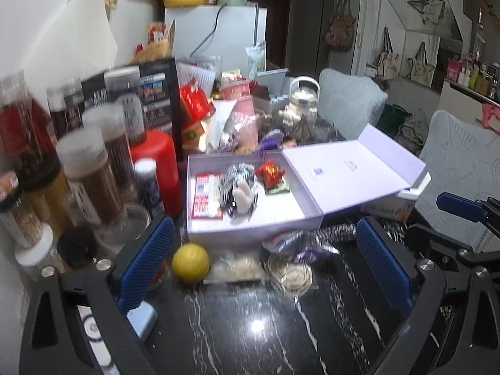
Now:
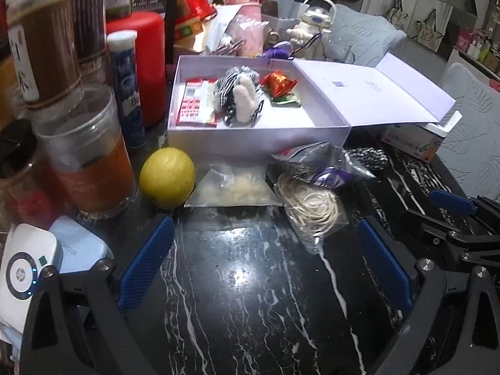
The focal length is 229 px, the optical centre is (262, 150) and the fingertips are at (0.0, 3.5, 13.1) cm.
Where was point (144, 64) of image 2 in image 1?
[163, 177]
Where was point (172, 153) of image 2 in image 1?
[193, 249]
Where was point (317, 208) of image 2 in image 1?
[296, 278]
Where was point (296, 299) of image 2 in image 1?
[280, 338]
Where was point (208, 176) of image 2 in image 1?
[218, 261]
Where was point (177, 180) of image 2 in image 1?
[197, 266]
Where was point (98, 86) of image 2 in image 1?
[135, 204]
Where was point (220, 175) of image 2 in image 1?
[226, 262]
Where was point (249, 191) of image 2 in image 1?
[247, 270]
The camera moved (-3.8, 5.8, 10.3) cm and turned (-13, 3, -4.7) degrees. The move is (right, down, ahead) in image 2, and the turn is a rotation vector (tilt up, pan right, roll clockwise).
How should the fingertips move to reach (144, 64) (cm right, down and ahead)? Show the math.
In image 1: (163, 177)
Lens distortion: too large to triangulate
Depth by eye: about 23.7 cm
Right of the camera: about -14.4 cm
Down from the camera: about -10.4 cm
Offset = (right, down, depth) - fingertips = (-14.4, -10.4, 23.7) - (0.0, 3.5, 13.1) = (-14.4, -13.9, 10.6) cm
Between the fingers? no
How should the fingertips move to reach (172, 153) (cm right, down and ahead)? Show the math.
In image 1: (193, 249)
Lens distortion: too large to triangulate
Depth by eye: about 20.1 cm
Right of the camera: about -8.4 cm
Down from the camera: about 0.3 cm
Offset = (right, down, depth) - fingertips = (-8.4, 0.3, 20.1) - (0.0, 3.5, 13.1) = (-8.4, -3.2, 7.0) cm
Between the fingers? no
